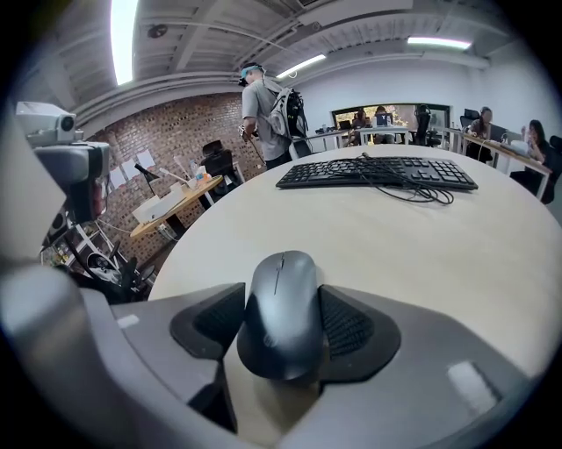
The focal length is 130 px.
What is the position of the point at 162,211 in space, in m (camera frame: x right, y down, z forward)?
(-0.757, -0.052, 0.652)

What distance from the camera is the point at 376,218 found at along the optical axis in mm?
155

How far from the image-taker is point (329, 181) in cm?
25.8

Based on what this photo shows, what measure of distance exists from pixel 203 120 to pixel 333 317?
10.757 feet

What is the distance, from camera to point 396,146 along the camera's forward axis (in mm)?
422

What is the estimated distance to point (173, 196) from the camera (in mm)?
726

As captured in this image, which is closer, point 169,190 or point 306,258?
point 306,258

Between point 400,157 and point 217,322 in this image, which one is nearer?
point 217,322

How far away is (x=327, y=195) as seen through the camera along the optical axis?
0.240 metres

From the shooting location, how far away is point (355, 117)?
2.812 meters

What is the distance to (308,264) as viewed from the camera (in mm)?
99

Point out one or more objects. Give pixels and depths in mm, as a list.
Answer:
- backpack (288, 109): 867 mm
- grey mouse (282, 298): 80 mm
- black keyboard (378, 173): 213 mm

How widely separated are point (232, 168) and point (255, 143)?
5.222 ft

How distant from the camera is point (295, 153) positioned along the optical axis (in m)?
1.021

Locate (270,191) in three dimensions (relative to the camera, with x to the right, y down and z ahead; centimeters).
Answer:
(-3.7, -7.7, 35.1)

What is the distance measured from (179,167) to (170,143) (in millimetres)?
460

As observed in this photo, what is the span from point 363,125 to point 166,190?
4476 millimetres

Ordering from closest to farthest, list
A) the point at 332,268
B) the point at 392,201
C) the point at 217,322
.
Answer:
the point at 217,322 < the point at 332,268 < the point at 392,201
